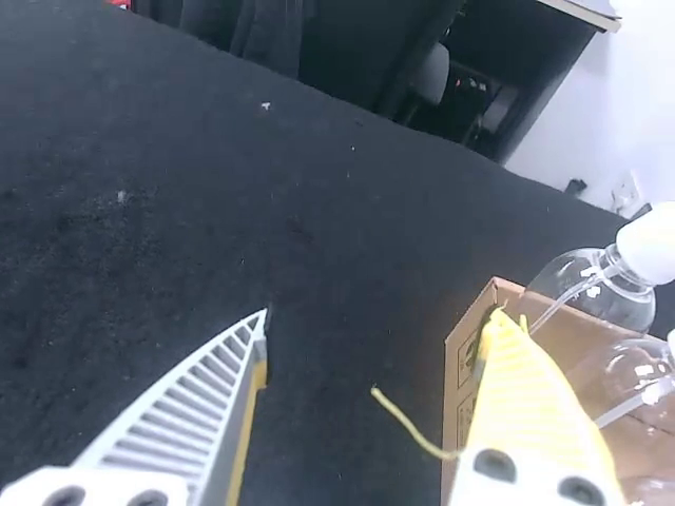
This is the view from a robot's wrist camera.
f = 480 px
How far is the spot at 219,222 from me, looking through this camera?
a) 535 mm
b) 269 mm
b
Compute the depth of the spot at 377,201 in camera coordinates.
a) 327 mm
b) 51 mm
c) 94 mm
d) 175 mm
a
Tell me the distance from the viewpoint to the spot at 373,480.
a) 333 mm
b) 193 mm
b
